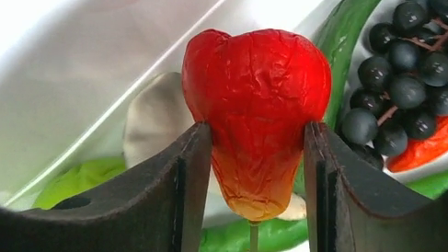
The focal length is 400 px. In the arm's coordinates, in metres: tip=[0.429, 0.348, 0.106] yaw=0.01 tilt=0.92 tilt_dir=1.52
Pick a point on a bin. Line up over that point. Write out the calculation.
Bin: pixel (17, 78)
Spot straight below the gripper: (258, 129)
Error right in the picture ≈ -0.059 m
Error up in the picture ≈ 0.016 m
Picture right, in the arm's axes = (cos(yaw), sin(yaw)) = (cos(0.01), sin(0.01)) = (1.000, 0.010)
Picture up, in the arm's axes = (-sin(yaw), cos(yaw)) = (-0.010, 1.000)
Move = error right × picture right + error up × picture up = -0.059 × (1.000, 0.010) + 0.016 × (-0.010, 1.000) = (-0.059, 0.015) m
Target = tip + move = (0.429, 0.348) + (-0.059, 0.015) = (0.370, 0.363) m
Length of the move = √((-0.059)² + 0.015²) = 0.061 m
Lined up before moving (within 0.02 m)? 0.061 ≥ 0.02, so no
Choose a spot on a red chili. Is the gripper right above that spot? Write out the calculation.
Red chili: pixel (256, 74)
Spot straight below the gripper: (258, 129)
Error right in the picture ≈ -0.002 m
Error up in the picture ≈ 0.019 m
Picture right, in the arm's axes = (cos(yaw), sin(yaw)) = (cos(0.01), sin(0.01)) = (1.000, 0.010)
Picture up, in the arm's axes = (-sin(yaw), cos(yaw)) = (-0.010, 1.000)
Move = error right × picture right + error up × picture up = -0.002 × (1.000, 0.010) + 0.019 × (-0.010, 1.000) = (-0.002, 0.019) m
Target = tip + move = (0.429, 0.348) + (-0.002, 0.019) = (0.427, 0.367) m
Length of the move = √((-0.002)² + 0.019²) = 0.019 m
Lined up (within 0.02 m)? 0.019 < 0.02, so yes
